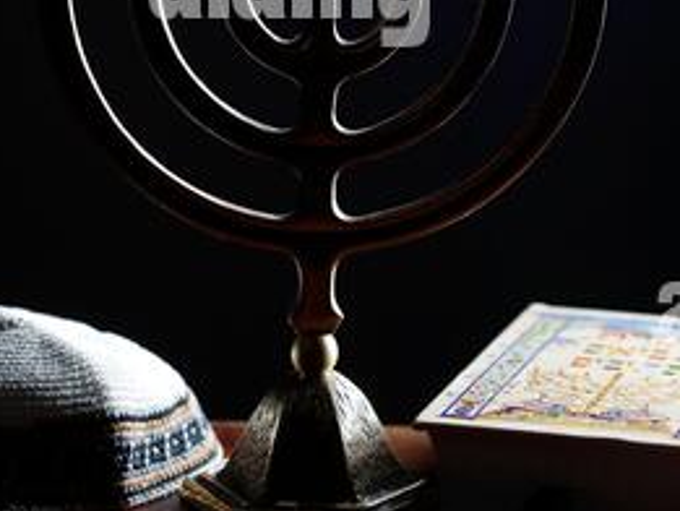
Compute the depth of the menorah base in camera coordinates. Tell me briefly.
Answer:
Estimated at 1.48 meters.
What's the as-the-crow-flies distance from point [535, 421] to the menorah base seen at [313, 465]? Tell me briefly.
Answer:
My estimate is 0.10 meters.
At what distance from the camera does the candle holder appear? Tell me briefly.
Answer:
That's 1.49 meters.
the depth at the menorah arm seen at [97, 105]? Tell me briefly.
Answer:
I'd estimate 1.50 meters.
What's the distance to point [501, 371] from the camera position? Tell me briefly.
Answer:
Around 1.54 meters.
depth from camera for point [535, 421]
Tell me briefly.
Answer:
Maybe 1.46 meters.
